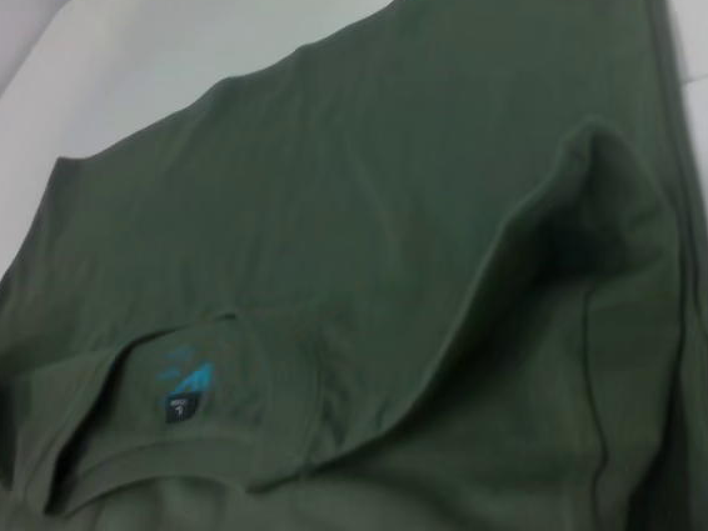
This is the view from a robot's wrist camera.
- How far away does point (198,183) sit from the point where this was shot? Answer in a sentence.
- The camera sees point (198,183) at a depth of 53.4 centimeters.
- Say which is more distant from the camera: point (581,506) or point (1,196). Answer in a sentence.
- Of point (581,506) and point (1,196), the camera is farther from point (1,196).
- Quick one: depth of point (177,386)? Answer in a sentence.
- The distance from the camera to point (177,386) comes out to 40.0 centimeters.
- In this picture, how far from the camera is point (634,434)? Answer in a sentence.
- The range from the camera to point (634,434) is 24.0 centimeters.
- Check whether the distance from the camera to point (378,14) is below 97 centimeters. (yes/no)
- Yes.
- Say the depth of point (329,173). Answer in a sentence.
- The depth at point (329,173) is 44.4 centimeters.
